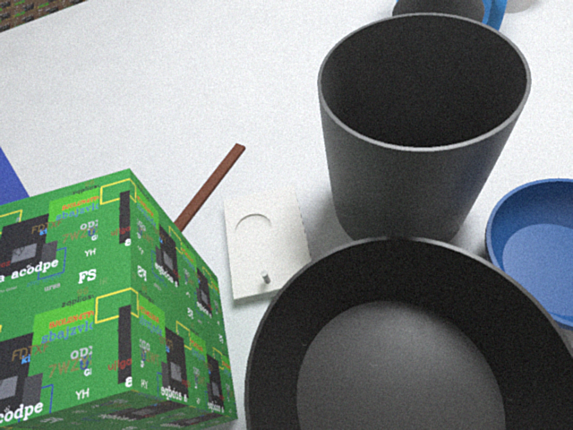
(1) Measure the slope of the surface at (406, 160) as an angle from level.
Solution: 90 degrees
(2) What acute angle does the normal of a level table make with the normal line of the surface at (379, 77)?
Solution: 89 degrees
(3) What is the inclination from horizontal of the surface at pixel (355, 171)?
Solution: 89 degrees
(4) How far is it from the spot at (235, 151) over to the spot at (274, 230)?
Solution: 0.09 m
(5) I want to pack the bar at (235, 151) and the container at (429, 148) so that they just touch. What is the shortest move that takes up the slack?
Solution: 0.09 m
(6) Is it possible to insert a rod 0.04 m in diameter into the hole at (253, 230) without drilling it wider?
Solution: No
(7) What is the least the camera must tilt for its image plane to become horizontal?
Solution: 33 degrees
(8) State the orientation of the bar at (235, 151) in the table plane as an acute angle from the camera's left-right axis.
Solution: 59 degrees
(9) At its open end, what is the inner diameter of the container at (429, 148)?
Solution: 0.10 m
